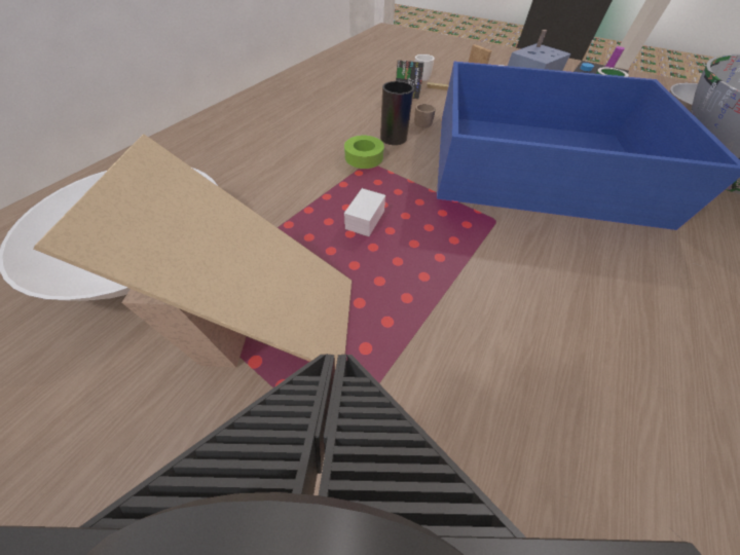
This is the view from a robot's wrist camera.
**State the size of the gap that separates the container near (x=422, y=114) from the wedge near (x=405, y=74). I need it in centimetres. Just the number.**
8

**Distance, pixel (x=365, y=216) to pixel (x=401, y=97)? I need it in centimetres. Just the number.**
21

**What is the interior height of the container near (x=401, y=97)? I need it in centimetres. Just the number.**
7

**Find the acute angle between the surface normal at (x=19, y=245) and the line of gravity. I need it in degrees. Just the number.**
63

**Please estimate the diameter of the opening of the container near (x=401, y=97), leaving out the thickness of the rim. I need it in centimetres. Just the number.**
4

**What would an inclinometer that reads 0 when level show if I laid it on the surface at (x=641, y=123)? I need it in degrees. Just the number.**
90

